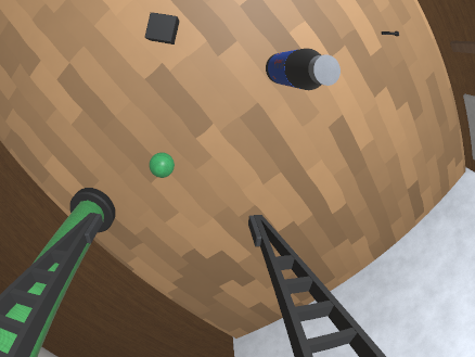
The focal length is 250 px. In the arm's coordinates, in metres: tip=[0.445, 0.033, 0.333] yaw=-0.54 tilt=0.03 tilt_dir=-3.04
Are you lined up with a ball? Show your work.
Ball: at (162, 165)
Going straight down, the gripper lands at: (195, 109)
Offset right in the image: about -0.048 m
Offset up in the image: about -0.078 m
Image right, in the arm's axes = (cos(yaw), sin(yaw)) = (cos(-0.54), sin(-0.54)) = (0.858, -0.514)
Image up, in the arm's axes = (-sin(yaw), cos(yaw)) = (0.514, 0.858)
Move = offset right * image right + offset up * image up = -0.048 * (0.858, -0.514) + (-0.078) * (0.514, 0.858) = (-0.081, -0.042) m
Target = tip + move = (0.445, 0.033) + (-0.081, -0.042) = (0.364, -0.009) m
Length of the move = sqrt((-0.081)^2 + (-0.042)^2) = 0.091 m
Lined up (within 0.02 m)? 0.091 >= 0.02, so no
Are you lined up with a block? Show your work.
Block: at (162, 28)
Going straight down, the gripper lands at: (195, 109)
Offset right in the image: about -0.044 m
Offset up in the image: about 0.118 m
Image right, in the arm's axes = (cos(yaw), sin(yaw)) = (cos(-0.54), sin(-0.54)) = (0.858, -0.514)
Image up, in the arm's axes = (-sin(yaw), cos(yaw)) = (0.514, 0.858)
Move = offset right * image right + offset up * image up = -0.044 * (0.858, -0.514) + 0.118 * (0.514, 0.858) = (0.023, 0.124) m
Target = tip + move = (0.445, 0.033) + (0.023, 0.124) = (0.468, 0.157) m
Length of the move = sqrt(0.023^2 + 0.124^2) = 0.126 m
Lined up (within 0.02 m)? 0.126 >= 0.02, so no
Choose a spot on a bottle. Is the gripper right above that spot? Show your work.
Bottle: at (303, 68)
Going straight down, the gripper lands at: (195, 109)
Offset right in the image: about 0.113 m
Offset up in the image: about 0.068 m
Image right, in the arm's axes = (cos(yaw), sin(yaw)) = (cos(-0.54), sin(-0.54)) = (0.858, -0.514)
Image up, in the arm's axes = (-sin(yaw), cos(yaw)) = (0.514, 0.858)
Move = offset right * image right + offset up * image up = 0.113 * (0.858, -0.514) + 0.068 * (0.514, 0.858) = (0.132, 0.000) m
Target = tip + move = (0.445, 0.033) + (0.132, 0.000) = (0.577, 0.033) m
Length of the move = sqrt(0.132^2 + 0.000^2) = 0.132 m
Lined up (within 0.02 m)? 0.132 >= 0.02, so no
